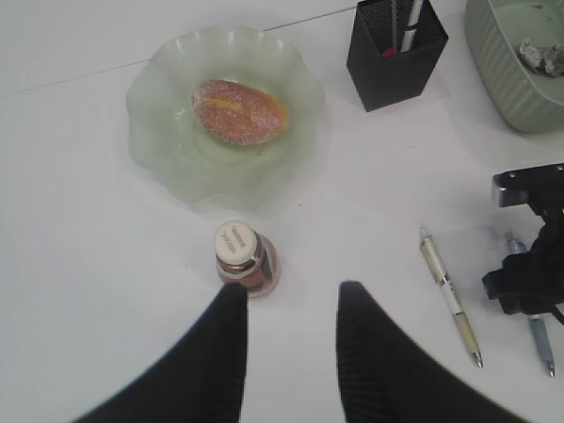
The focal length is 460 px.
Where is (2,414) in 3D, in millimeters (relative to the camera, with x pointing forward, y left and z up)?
(477, 281, -204)

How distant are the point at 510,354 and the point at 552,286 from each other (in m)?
0.131

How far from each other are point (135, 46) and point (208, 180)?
0.219 m

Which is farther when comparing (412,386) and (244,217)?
(244,217)

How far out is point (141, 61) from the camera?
586mm

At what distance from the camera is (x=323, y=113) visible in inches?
21.98

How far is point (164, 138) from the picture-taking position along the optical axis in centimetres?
52.7

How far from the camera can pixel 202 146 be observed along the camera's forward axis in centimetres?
54.8

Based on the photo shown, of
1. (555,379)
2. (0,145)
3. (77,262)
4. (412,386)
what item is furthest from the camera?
(0,145)

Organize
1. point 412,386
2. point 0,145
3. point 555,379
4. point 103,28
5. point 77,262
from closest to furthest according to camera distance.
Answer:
point 412,386 < point 555,379 < point 77,262 < point 0,145 < point 103,28

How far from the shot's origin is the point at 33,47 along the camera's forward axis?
0.597 metres

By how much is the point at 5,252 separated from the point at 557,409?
59.6 cm

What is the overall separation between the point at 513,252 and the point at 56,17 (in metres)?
0.630

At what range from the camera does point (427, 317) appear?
486 millimetres

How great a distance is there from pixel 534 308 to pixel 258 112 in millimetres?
323

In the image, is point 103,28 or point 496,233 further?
point 103,28

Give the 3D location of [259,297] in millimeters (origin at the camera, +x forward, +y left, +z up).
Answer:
(498, 24, -91)

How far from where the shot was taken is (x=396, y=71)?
482 mm

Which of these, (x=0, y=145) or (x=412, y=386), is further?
(x=0, y=145)

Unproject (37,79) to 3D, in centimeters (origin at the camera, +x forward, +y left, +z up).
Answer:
(58.4, 30.8, 16.6)

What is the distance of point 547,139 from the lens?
0.538 m

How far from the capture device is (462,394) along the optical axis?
0.073m

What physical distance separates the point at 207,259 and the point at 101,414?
0.449 metres
